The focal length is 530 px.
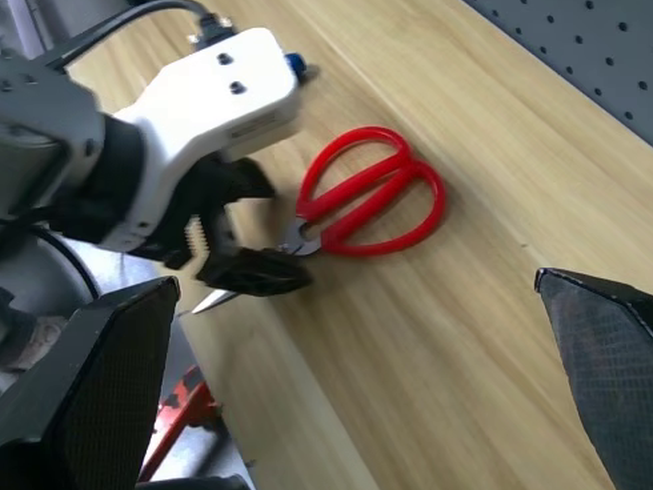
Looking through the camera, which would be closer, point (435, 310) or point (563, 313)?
point (563, 313)

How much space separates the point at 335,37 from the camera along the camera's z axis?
41.3 cm

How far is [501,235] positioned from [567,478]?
129mm

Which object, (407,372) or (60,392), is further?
(407,372)

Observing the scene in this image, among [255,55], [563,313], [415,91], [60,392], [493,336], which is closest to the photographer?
[60,392]

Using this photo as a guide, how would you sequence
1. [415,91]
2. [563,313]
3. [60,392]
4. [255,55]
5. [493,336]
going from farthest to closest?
[415,91], [493,336], [255,55], [563,313], [60,392]

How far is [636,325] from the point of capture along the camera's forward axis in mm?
76

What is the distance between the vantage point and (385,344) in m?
0.28

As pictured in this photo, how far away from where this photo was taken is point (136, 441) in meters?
0.08

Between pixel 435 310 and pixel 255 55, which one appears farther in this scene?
pixel 435 310

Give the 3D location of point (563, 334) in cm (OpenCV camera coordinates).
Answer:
(4.3, 1.7, 9.7)

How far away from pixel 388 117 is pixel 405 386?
0.18 metres

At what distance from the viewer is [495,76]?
1.186 feet

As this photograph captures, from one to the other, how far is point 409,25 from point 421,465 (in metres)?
0.31

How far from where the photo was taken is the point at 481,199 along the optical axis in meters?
0.32

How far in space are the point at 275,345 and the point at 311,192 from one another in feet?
0.34

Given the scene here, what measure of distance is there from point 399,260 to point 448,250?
28 mm

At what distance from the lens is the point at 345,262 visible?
1.026ft

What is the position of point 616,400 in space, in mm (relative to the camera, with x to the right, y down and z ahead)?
(43, 23, 79)

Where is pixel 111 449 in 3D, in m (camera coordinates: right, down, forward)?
(-0.030, 0.028, 0.072)

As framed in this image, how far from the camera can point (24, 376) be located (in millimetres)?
67

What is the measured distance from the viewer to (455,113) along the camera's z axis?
352 mm
